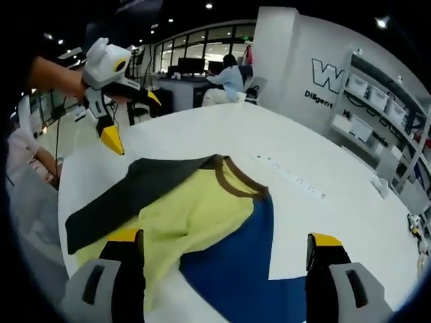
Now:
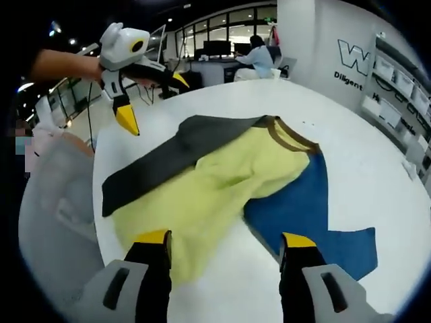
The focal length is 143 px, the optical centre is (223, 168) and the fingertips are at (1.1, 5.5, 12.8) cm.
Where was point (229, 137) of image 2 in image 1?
[174, 182]
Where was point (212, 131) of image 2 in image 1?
[158, 176]
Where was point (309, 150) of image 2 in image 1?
[256, 194]
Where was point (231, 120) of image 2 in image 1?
[178, 162]
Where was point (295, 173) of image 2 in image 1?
[237, 223]
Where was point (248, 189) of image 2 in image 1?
[180, 246]
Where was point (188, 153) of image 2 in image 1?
[134, 199]
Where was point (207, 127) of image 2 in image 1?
[153, 171]
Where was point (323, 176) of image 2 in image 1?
[269, 222]
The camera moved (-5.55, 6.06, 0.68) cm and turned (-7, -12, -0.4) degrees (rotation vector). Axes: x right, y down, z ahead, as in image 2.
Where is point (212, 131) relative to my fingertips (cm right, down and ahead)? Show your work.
Match in image 1: (158, 176)
Lens distortion: too large to triangulate
Depth ~ 30.0 cm
Right of the camera ~ -2.3 cm
Down from the camera ~ -8.0 cm
From the fingertips = (right, down, depth) - fingertips = (-2.3, -8.0, 30.0) - (1.1, 5.5, 12.8) = (-3.4, -13.5, 17.2) cm
Would the fingertips close on that exact spot? no
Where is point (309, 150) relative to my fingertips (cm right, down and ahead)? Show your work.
Match in image 1: (256, 194)
Lens distortion: too large to triangulate
Depth ~ 27.5 cm
Right of the camera ~ 19.2 cm
Down from the camera ~ -4.0 cm
From the fingertips = (right, down, depth) - fingertips = (19.2, -4.0, 27.5) - (1.1, 5.5, 12.8) = (18.1, -9.5, 14.7) cm
Would the fingertips close on that exact spot? no
